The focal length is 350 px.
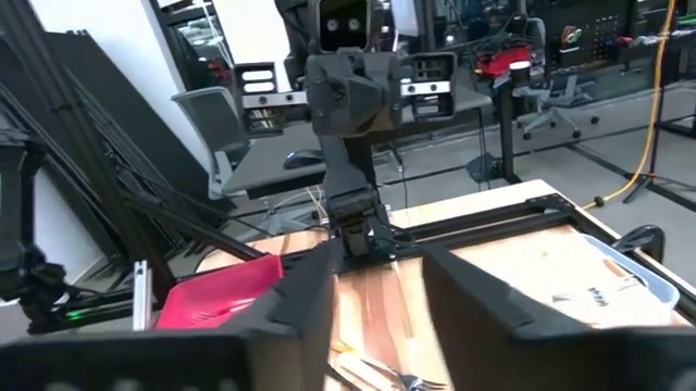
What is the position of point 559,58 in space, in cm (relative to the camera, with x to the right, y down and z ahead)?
(111.7, -74.6, 190.3)

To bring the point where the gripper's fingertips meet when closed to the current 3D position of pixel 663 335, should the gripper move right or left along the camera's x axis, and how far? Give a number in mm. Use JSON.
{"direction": "right", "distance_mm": 22}

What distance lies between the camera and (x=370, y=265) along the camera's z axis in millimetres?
611

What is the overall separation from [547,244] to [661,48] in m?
2.141

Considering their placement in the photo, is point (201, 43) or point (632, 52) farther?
point (201, 43)

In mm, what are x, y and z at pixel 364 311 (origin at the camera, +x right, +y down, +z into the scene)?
(15, 174, 524)

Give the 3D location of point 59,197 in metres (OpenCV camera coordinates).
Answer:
(-2.156, 0.018, 2.537)

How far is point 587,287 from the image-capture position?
41.6 centimetres

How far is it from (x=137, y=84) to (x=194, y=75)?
0.568m

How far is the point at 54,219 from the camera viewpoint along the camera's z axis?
248.9 centimetres

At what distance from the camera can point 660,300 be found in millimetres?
347

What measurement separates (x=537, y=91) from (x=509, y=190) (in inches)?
111.69

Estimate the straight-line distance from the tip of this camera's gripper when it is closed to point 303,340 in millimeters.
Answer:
55

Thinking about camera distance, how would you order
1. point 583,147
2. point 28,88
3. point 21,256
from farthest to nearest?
point 583,147 → point 28,88 → point 21,256

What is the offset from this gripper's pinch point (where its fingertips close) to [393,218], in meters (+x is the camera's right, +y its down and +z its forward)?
(0.071, 0.033, 0.635)

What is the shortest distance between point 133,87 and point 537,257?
3.269 meters

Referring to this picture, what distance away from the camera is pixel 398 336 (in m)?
0.468

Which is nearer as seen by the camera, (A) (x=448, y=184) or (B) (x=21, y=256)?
(B) (x=21, y=256)

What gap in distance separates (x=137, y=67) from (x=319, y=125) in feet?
11.053

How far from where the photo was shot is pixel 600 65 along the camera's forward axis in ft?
6.358

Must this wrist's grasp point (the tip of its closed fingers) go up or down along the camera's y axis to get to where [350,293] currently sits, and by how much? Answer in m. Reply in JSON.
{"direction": "down", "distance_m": 0.142}

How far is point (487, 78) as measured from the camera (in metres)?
2.422

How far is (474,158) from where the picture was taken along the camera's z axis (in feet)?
10.310

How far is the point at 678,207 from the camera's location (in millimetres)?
1914

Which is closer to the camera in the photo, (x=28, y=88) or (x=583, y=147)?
(x=28, y=88)

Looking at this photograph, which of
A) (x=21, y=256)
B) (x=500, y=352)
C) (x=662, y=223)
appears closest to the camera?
(x=500, y=352)

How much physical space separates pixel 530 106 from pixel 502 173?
1.214 metres
